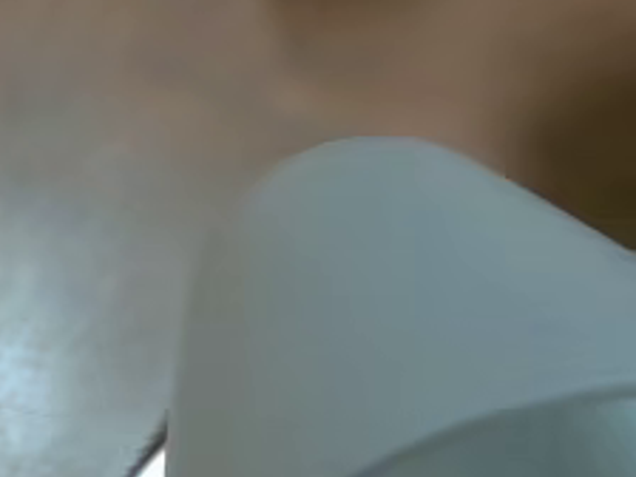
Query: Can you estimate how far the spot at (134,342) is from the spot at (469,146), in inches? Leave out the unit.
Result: 4.2
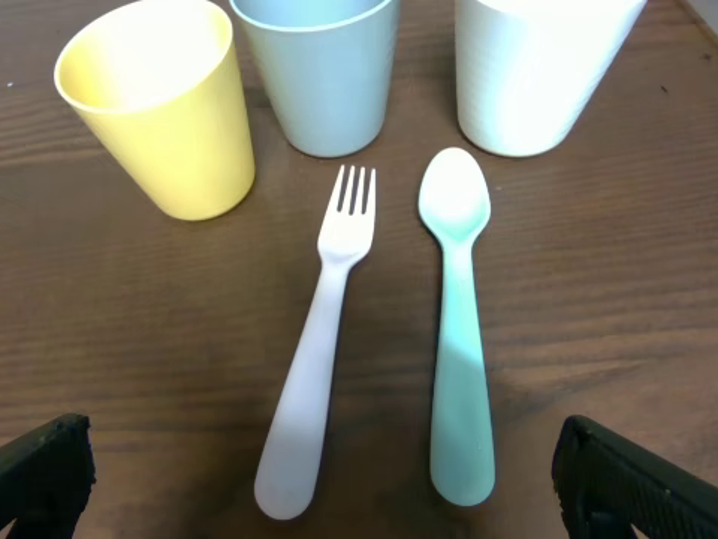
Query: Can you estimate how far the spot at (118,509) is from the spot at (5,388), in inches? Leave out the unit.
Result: 3.3
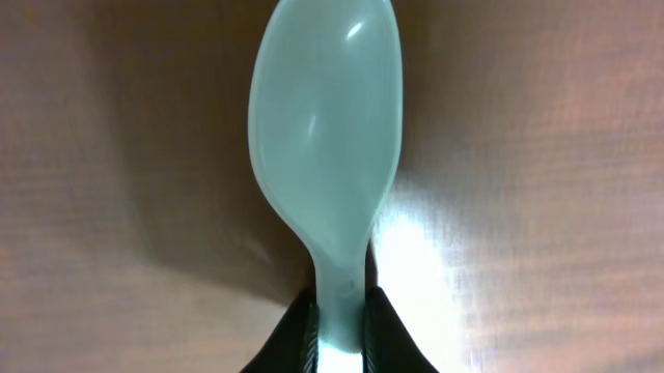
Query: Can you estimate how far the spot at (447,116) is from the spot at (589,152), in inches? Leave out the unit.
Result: 1.6
